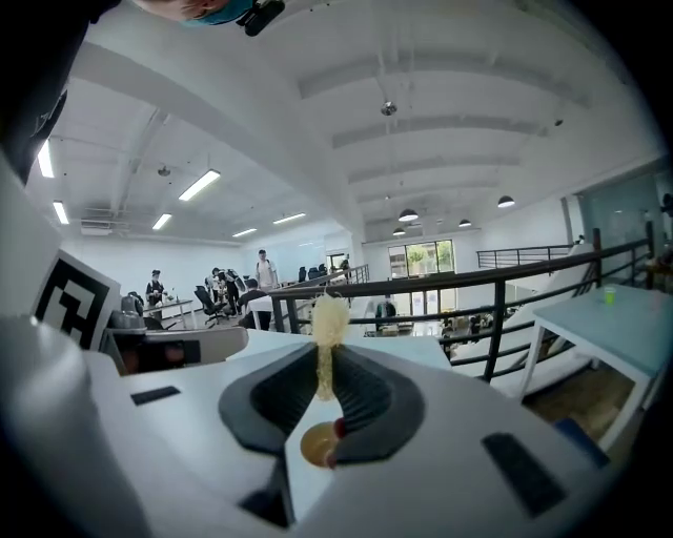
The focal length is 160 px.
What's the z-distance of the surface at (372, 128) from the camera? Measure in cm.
250.0 centimetres.
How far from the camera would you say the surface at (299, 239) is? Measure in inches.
215.3 inches.
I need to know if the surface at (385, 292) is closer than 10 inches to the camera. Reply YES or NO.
NO.
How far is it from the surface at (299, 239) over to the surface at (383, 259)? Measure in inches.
129.3 inches.
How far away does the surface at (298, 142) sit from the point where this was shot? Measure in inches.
62.3 inches.
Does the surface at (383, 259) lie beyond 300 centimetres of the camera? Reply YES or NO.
YES.
